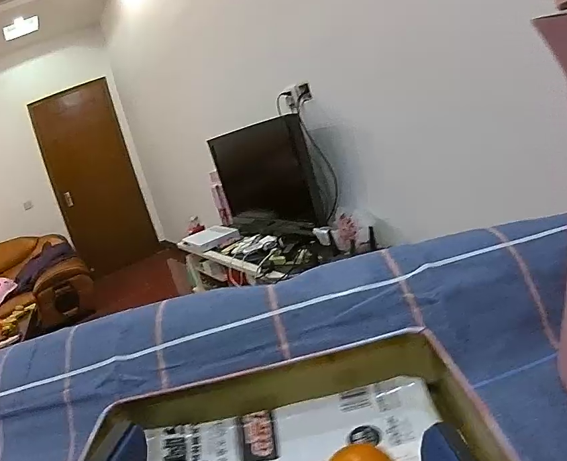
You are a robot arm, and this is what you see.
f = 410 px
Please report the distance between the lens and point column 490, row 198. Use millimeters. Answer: 1066mm.
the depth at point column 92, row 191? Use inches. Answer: 159.8in.
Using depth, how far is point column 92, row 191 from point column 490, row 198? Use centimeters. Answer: 397.5cm.
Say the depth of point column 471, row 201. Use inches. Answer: 44.3in.
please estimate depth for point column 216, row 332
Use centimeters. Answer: 27.9cm.
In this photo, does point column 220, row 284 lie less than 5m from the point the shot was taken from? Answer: Yes.
